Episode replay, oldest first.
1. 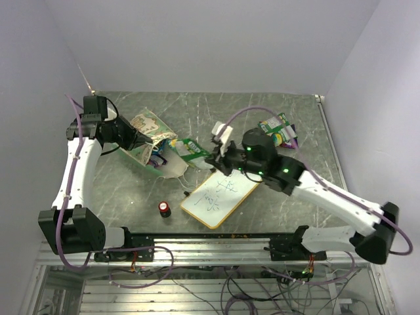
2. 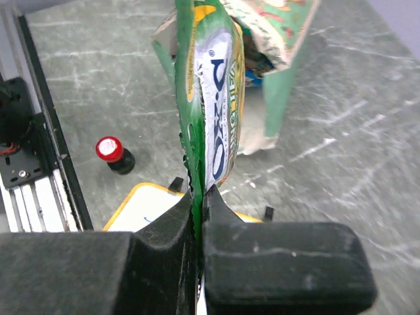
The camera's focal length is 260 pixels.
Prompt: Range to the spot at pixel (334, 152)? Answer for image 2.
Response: 17.9 inches

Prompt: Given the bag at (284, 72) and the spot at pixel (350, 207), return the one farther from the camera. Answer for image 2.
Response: the spot at pixel (350, 207)

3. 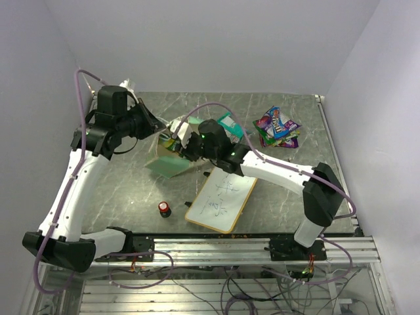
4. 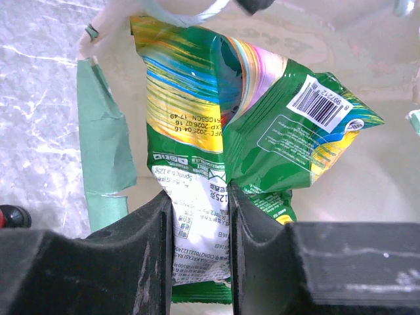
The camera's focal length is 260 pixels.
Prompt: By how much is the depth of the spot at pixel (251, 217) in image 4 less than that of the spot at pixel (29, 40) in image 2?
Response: 16.2 inches

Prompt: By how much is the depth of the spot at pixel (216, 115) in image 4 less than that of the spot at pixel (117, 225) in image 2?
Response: 8.6 inches

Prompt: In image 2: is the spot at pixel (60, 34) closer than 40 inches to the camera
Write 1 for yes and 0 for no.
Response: 1

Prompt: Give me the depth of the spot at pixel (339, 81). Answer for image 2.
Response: 19.9 inches

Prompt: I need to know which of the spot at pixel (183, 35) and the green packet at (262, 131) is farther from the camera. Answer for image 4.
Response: the green packet at (262, 131)

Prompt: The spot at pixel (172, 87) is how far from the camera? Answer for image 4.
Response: 4.1 inches

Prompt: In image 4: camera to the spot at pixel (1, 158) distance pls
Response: 12.0 inches

